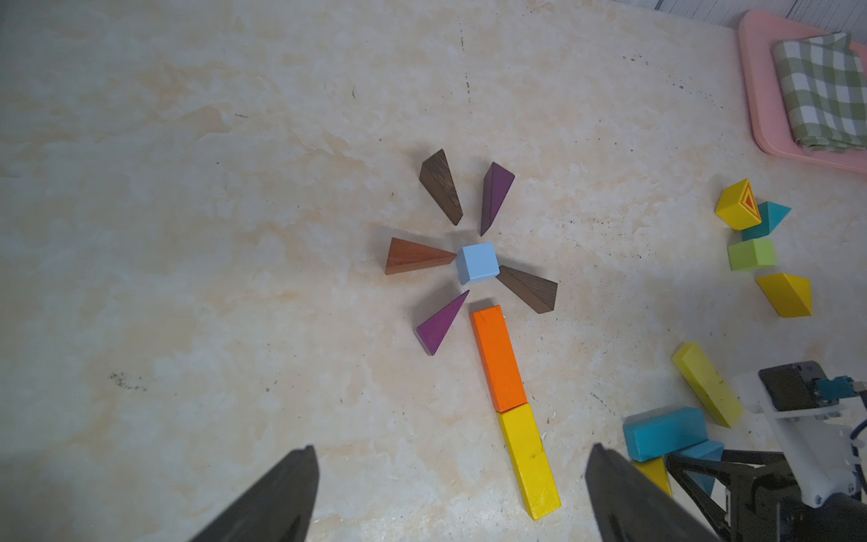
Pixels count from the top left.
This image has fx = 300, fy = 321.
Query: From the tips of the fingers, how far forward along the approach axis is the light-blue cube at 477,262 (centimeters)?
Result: 19.1 centimeters.
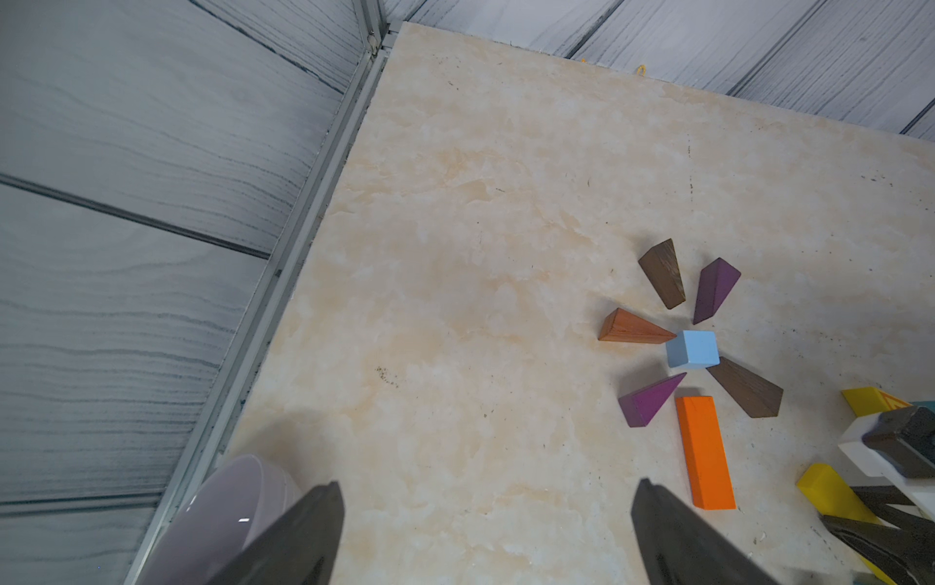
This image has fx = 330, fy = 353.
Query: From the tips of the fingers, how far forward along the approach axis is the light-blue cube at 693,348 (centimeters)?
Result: 19.0 centimeters.
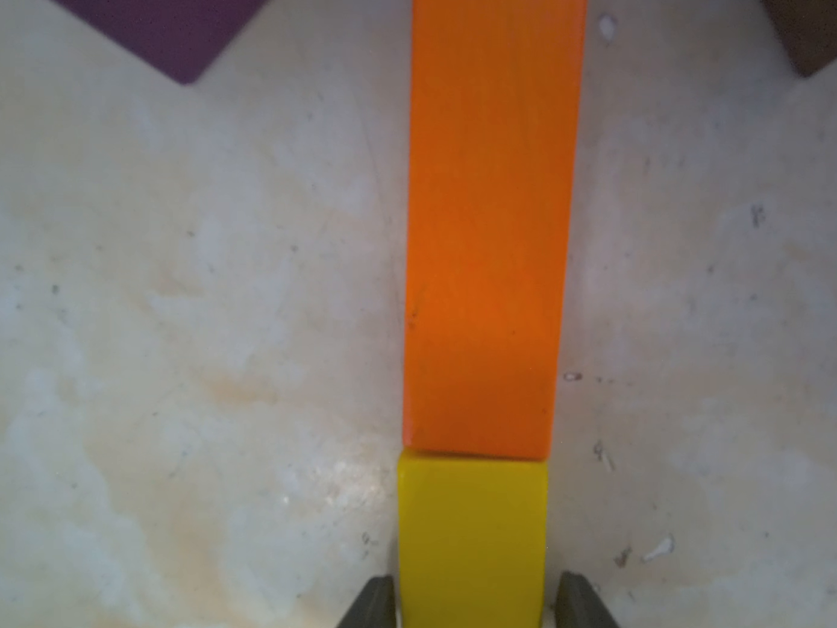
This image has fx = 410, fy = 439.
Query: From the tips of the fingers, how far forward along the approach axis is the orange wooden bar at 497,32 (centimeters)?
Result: 1.9 centimeters.
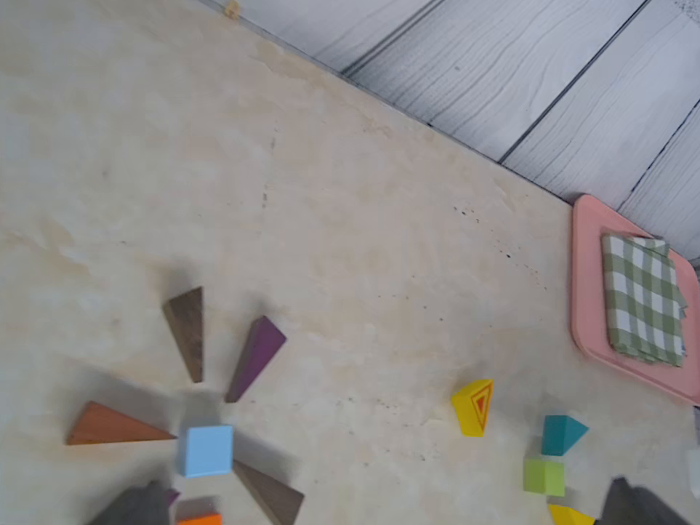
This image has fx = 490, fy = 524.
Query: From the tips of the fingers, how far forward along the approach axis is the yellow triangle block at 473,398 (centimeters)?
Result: 29.5 centimeters.
